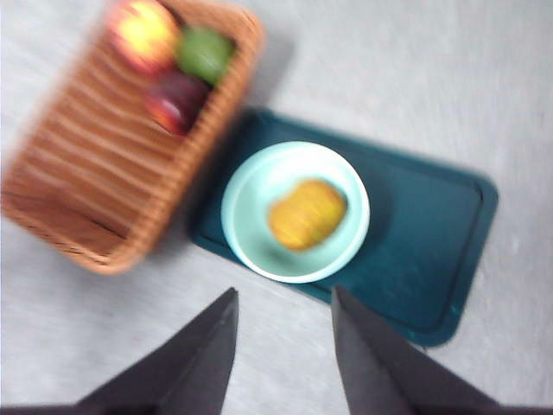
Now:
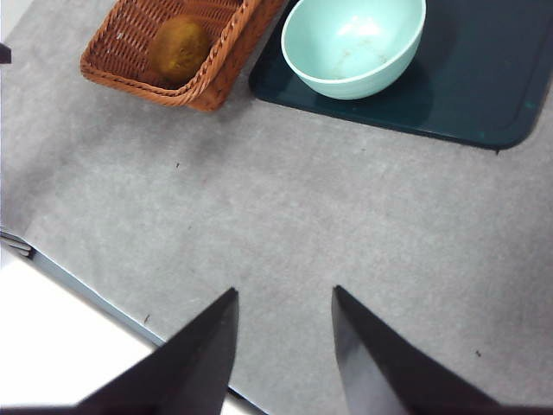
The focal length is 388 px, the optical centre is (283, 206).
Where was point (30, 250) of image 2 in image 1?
out of view
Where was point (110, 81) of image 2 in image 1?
[29, 227]
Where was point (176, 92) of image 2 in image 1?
[107, 261]
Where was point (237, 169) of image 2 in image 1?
[173, 330]
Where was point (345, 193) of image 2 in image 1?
[284, 375]
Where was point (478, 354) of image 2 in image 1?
out of view
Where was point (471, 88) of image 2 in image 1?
[403, 277]
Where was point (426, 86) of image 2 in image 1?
[363, 266]
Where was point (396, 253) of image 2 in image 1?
out of view
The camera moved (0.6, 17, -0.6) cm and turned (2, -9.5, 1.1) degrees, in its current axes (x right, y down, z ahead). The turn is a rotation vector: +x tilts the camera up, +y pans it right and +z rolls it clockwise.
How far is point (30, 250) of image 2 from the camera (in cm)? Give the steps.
Match in image 1: out of view, so can't triangulate
Estimated depth: about 45.4 cm
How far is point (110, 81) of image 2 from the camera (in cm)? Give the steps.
Match in image 1: (29, 227)
Lens distortion: small
Without the rotation = (29, 227) rotated by (-2, 9.5, -1.1) degrees = (113, 242)
Disparity in y = 242 - 81 = 161 px
Pixels from centre = 242 - 206 = 36 px
Depth = (focal length * move down - pixels from centre * move ahead) / disparity = (388 * 17 - 36 * (-0.6)) / 161 = (6596 - (-21.6)) / 161 = 6617.6 / 161 = 41.1 cm
